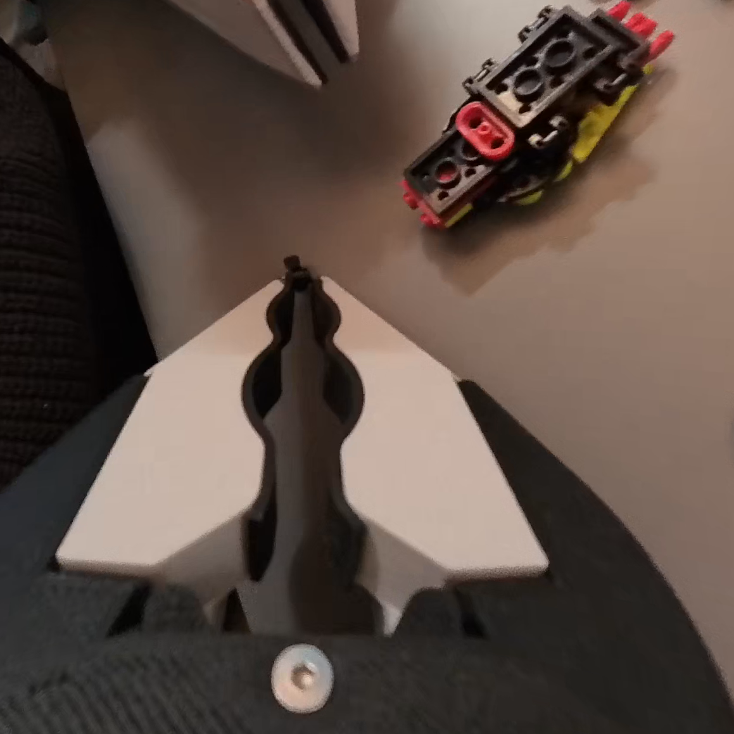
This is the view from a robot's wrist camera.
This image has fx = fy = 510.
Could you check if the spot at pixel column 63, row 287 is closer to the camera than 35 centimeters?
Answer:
yes
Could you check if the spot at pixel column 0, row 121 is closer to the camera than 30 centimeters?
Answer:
yes
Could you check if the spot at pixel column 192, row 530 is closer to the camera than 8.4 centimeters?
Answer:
yes
